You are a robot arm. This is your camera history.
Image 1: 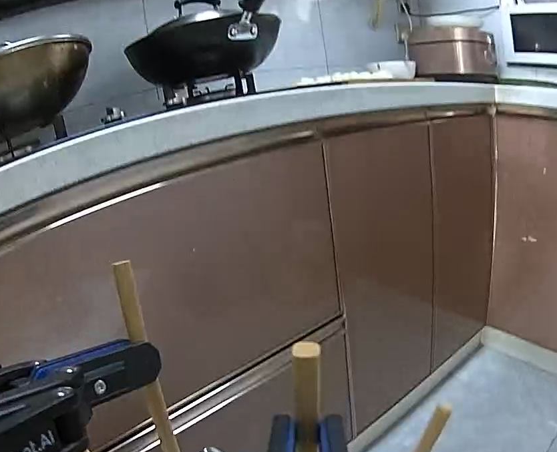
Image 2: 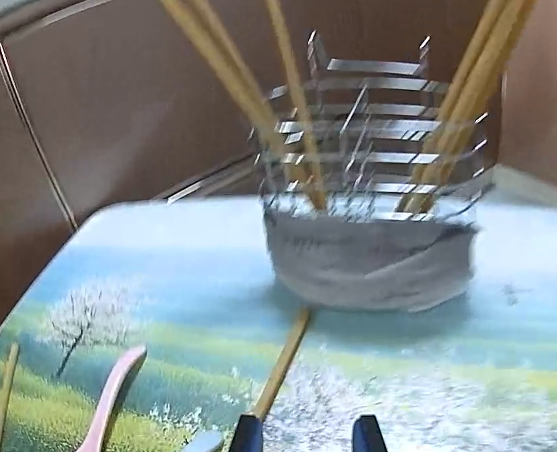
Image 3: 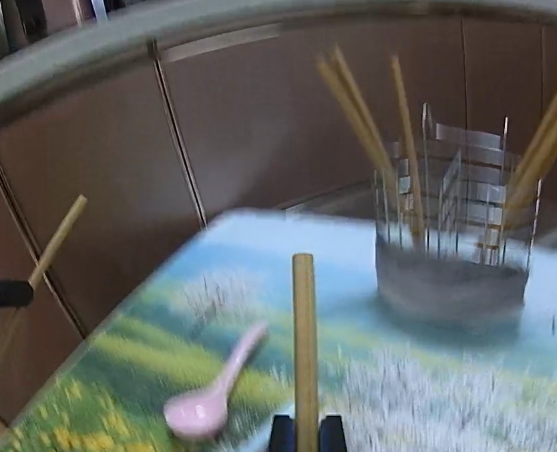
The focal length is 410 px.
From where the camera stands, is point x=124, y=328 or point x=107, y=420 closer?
point x=107, y=420
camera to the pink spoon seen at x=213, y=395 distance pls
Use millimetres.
317
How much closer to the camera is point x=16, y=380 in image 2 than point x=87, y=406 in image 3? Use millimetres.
56
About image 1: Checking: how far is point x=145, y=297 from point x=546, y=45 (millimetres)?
1472
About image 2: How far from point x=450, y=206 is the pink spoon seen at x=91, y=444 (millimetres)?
279
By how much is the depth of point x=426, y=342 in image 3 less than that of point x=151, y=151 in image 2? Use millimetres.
209
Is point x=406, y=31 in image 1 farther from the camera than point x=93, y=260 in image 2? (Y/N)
Y
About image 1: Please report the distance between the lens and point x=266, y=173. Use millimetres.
563
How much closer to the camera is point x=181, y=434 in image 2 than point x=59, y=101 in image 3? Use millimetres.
263
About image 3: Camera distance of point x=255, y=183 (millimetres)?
656
